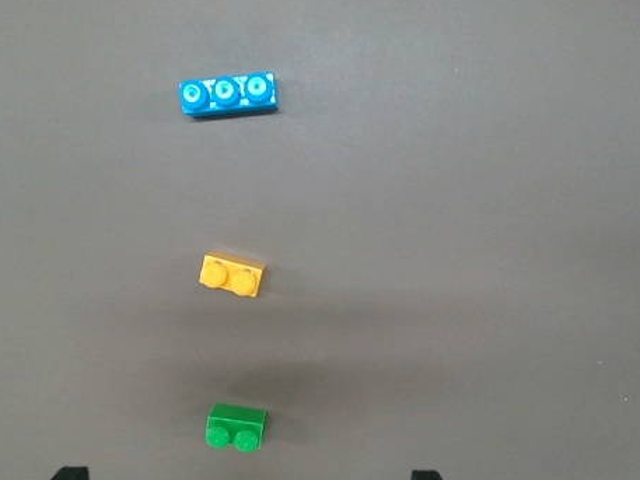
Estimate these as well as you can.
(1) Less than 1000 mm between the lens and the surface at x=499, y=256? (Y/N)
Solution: Y
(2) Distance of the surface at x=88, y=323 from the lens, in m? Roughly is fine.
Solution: 0.61 m from the camera.
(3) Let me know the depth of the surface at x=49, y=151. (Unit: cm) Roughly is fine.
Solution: The surface at x=49, y=151 sits about 58 cm away.
